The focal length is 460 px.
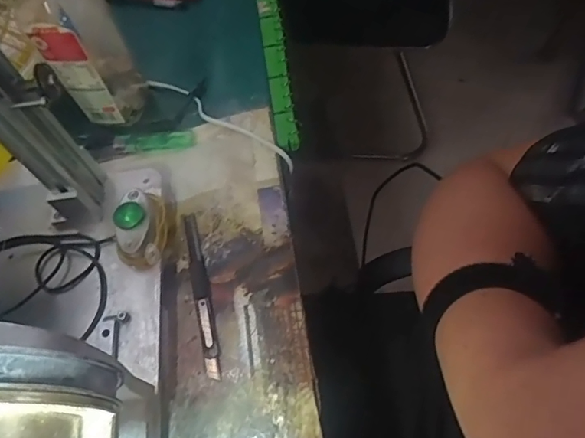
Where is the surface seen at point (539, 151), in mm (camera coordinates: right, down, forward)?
(162, -44, 304)

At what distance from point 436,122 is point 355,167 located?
0.244m

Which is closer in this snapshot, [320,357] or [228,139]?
[228,139]

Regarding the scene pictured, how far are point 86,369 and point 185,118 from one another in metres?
0.313

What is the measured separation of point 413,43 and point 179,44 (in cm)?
63.9

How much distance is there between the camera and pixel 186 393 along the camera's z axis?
33.7 centimetres

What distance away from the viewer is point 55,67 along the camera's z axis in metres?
0.400

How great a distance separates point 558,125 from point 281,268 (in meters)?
1.187

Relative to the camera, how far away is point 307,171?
49.67 inches

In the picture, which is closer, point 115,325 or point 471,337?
point 471,337

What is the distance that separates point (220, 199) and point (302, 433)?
19.9 cm

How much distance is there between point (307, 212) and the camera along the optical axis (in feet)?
4.075

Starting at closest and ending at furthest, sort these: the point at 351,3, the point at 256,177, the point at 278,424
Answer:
the point at 278,424, the point at 256,177, the point at 351,3

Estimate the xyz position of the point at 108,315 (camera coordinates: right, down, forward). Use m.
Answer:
(-0.140, 0.073, 0.351)

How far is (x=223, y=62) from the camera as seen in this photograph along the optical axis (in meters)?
0.484

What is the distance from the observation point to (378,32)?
3.103ft

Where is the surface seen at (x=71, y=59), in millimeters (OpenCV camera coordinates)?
(-185, -134, 389)

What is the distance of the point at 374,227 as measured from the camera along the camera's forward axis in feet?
4.332

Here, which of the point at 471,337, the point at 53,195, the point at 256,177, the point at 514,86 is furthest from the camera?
the point at 514,86

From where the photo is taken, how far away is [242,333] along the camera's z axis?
355 millimetres

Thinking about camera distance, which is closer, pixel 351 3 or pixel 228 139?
pixel 228 139

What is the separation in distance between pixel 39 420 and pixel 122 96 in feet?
1.130

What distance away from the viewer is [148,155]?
43.9cm
